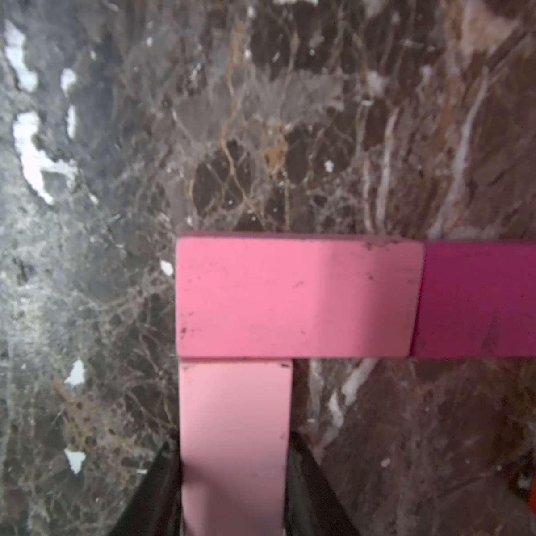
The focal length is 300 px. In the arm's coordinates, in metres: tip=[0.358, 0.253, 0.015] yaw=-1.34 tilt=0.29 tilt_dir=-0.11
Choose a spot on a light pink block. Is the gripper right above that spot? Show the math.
Light pink block: at (235, 432)
Going straight down, the gripper lands at: (232, 447)
Gap right in the image ≈ 0.000 m
Gap up in the image ≈ 0.013 m
Image right, in the arm's axes = (cos(yaw), sin(yaw)) = (cos(-1.34), sin(-1.34)) = (0.229, -0.973)
Image up, in the arm's axes = (-sin(yaw), cos(yaw)) = (0.973, 0.229)
Move = gap right · image right + gap up · image up = 0.000 · (0.229, -0.973) + 0.013 · (0.973, 0.229) = (0.013, 0.003) m
Target = tip + move = (0.358, 0.253) + (0.013, 0.003) = (0.371, 0.256) m
Distance to move = √(0.013² + 0.003²) = 0.013 m
Lined up (within 0.02 m)? 0.013 < 0.02, so yes
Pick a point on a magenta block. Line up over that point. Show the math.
Magenta block: at (530, 300)
Going straight down, the gripper lands at: (232, 447)
Gap right in the image ≈ 0.075 m
Gap up in the image ≈ 0.047 m
Image right, in the arm's axes = (cos(yaw), sin(yaw)) = (cos(-1.34), sin(-1.34)) = (0.229, -0.973)
Image up, in the arm's axes = (-sin(yaw), cos(yaw)) = (0.973, 0.229)
Move = gap right · image right + gap up · image up = 0.075 · (0.229, -0.973) + 0.047 · (0.973, 0.229) = (0.063, -0.062) m
Target = tip + move = (0.358, 0.253) + (0.063, -0.062) = (0.421, 0.191) m
Distance to move = √(0.063² + (-0.062)²) = 0.088 m
Lined up already (within 0.02 m)? 0.088 ≥ 0.02, so no
